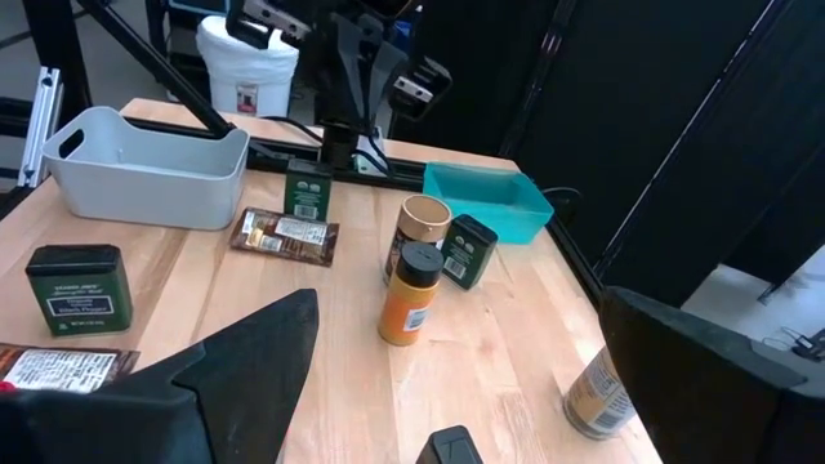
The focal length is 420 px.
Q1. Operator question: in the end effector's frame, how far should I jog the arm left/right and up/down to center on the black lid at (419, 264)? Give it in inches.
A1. It's 0.3 inches left and 4.3 inches down.

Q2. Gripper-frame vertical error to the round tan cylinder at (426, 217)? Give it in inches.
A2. You'd move 3.7 inches down.

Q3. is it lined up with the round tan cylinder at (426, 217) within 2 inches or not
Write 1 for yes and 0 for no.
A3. 0

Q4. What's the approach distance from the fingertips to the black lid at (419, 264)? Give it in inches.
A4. About 10.2 inches along the axis.

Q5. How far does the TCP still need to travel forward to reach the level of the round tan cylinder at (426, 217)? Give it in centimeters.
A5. Close to 35.5 centimeters.

